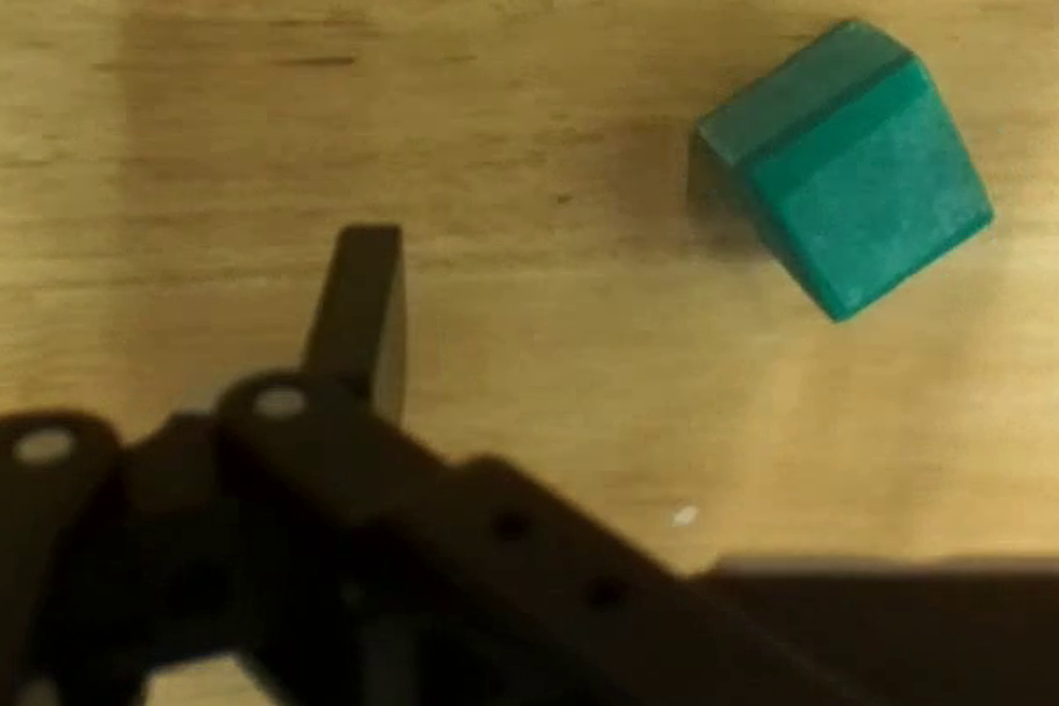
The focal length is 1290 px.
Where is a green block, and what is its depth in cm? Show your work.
Pixel: (871, 192)
Edge pixels: (771, 71), (909, 277)
Size in pixels = sqrt((909 - 771)**2 + (277 - 71)**2) = 248 px
Physical size ~ 4.0 cm
Depth = focal length * physical size / size in pixels = 1290 * 4.0 / 248 = 20.8 cm
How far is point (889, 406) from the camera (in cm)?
25.0
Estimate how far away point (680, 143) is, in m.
0.219
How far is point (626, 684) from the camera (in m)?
0.074
